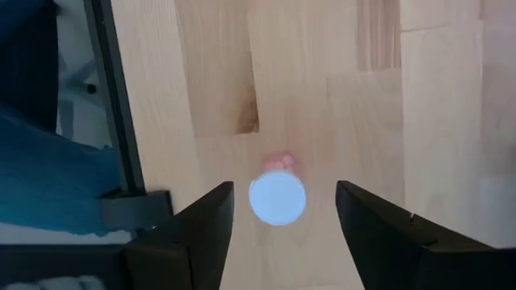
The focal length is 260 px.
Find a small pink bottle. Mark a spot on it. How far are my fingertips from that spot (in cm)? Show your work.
Where the fingertips would meet: pixel (284, 190), depth: about 10.9 cm
Small pink bottle: pixel (278, 197), depth: about 12.3 cm
Ahead = object depth - fingertip depth = 12.3 - 10.9 = 1.4 cm
Right of the fingertips: about -0.2 cm
Down from the fingertips: about 0.6 cm
Total distance = sqrt(ahead^2 + right^2 + down^2) = sqrt(1.4^2 + (-0.2)^2 + 0.6^2) = 1.5 cm
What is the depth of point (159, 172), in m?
0.192
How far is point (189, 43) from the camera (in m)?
0.174
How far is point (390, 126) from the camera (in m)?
0.169
